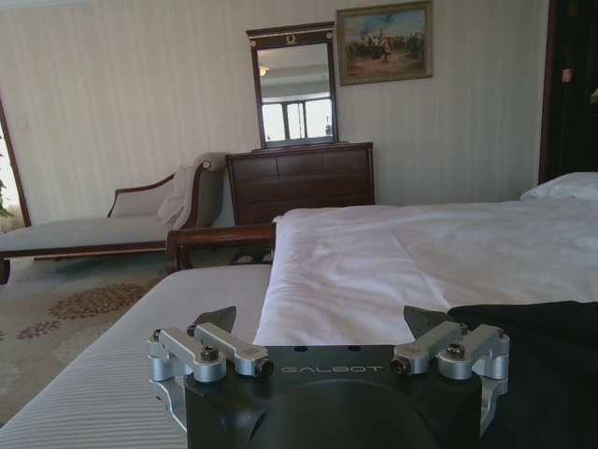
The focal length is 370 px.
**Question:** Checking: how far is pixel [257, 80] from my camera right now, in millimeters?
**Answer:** 3164

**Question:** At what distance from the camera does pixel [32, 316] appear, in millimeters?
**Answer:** 2240

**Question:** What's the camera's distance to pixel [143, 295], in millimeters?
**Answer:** 2449

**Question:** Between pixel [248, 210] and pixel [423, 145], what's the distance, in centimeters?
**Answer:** 167.6

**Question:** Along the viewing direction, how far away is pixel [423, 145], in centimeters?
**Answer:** 330.1

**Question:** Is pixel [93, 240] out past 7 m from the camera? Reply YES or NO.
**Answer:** NO

